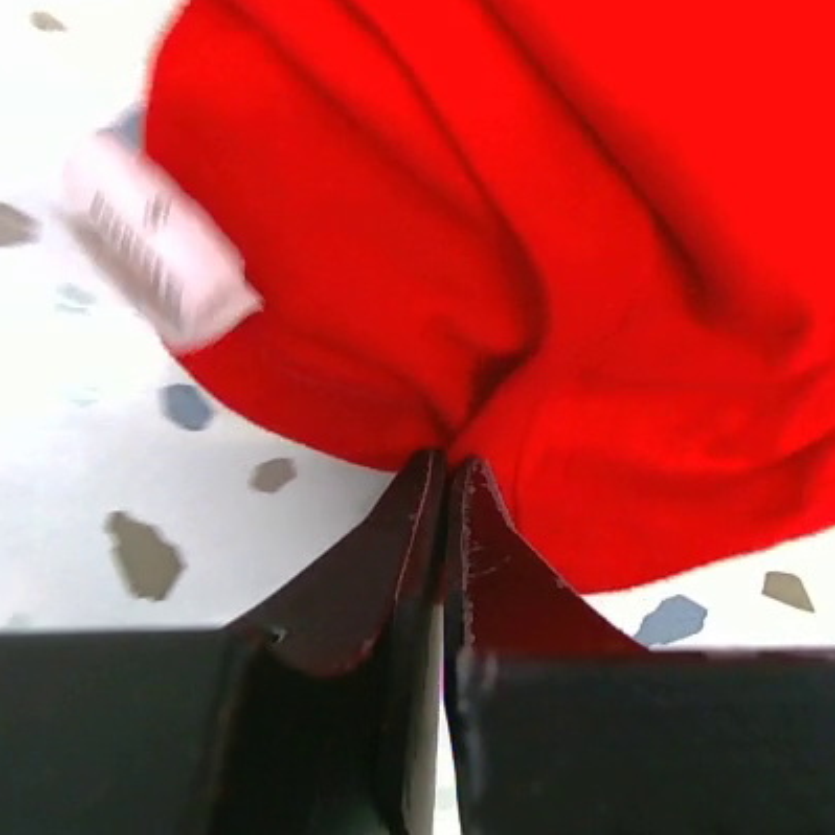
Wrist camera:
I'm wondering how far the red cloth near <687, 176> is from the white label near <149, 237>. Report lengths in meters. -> About 0.092 m.
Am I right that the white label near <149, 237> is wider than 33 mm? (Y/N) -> N.
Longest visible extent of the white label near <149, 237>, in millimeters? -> About 37 mm.
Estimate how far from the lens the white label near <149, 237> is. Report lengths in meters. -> About 0.130 m.
